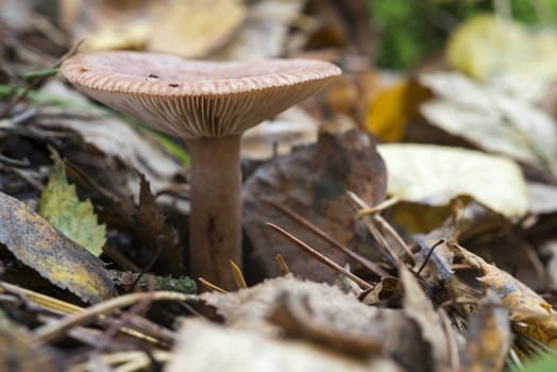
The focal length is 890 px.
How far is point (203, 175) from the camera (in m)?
0.225
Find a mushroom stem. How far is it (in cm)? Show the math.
Position in the image: (215, 208)
Edges: (215, 138), (215, 283)
Size in the image = 283 - 138 = 145 px
Actual size ≈ 3.7 cm
Depth = focal length × actual size / size in the image = 890 × 3.7 / 145 = 22.7 cm
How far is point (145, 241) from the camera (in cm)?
22.2
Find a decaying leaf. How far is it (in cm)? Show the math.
Position in the image: (321, 319)
Edges: (204, 293), (425, 349)
Size in the image = √((425 - 204)² + (349 - 293)²) = 228 px
Actual size ≈ 4.2 cm
Depth = focal length × actual size / size in the image = 890 × 4.2 / 228 = 16.4 cm
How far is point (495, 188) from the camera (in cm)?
25.7
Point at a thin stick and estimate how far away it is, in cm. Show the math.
Position in the image: (102, 308)
Edges: (34, 334), (196, 296)
Size in the image = √((196 - 34)² + (334 - 296)²) = 166 px
Actual size ≈ 3.0 cm
Depth = focal length × actual size / size in the image = 890 × 3.0 / 166 = 16.1 cm
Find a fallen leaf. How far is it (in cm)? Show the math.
Position in the image: (454, 176)
Edges: (385, 163), (525, 190)
Size in the image = √((525 - 385)² + (190 - 163)²) = 143 px
Actual size ≈ 4.2 cm
Depth = focal length × actual size / size in the image = 890 × 4.2 / 143 = 26.1 cm
